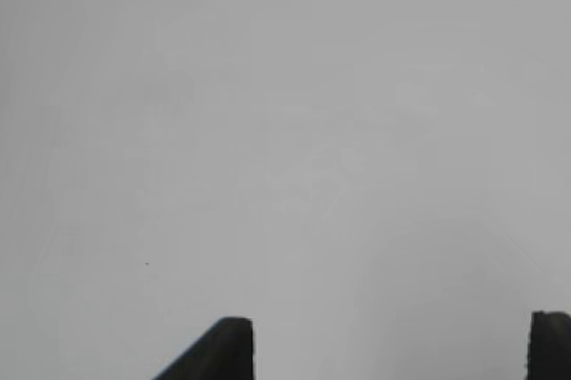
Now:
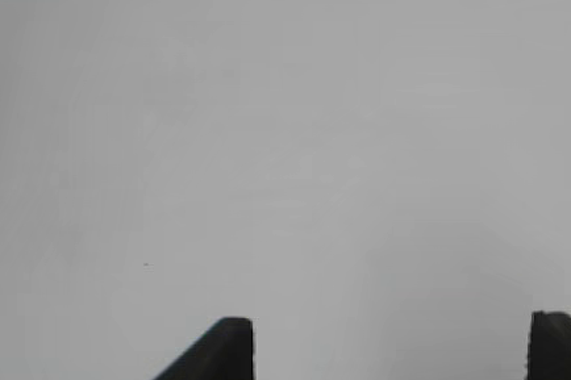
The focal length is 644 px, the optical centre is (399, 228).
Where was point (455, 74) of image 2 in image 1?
[456, 74]
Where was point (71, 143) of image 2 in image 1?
[72, 143]
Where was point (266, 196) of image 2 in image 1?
[267, 196]
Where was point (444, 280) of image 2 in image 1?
[444, 281]
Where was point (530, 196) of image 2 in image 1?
[530, 197]
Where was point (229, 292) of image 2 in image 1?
[230, 292]
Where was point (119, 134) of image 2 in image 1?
[119, 134]
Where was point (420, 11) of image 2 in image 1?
[420, 11]
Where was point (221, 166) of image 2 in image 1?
[222, 166]
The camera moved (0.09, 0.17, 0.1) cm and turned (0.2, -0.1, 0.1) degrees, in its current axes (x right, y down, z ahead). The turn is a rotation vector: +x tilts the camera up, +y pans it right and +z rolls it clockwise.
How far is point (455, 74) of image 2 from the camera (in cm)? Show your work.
Match in image 1: (456, 74)
Lens distortion: small
With the camera's turn undone = (456, 74) rotated by (-0.2, 0.1, -0.1) degrees = (457, 76)
Parallax in x = 457 - 455 = 2 px, too small to triangulate
Depth ~ 50.5 cm
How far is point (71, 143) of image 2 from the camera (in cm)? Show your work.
Match in image 1: (72, 143)
Lens distortion: small
With the camera's turn undone = (72, 143) rotated by (-0.2, 0.1, -0.1) degrees = (73, 146)
Parallax in y = 146 - 143 = 3 px, too small to triangulate
Depth ~ 46.1 cm
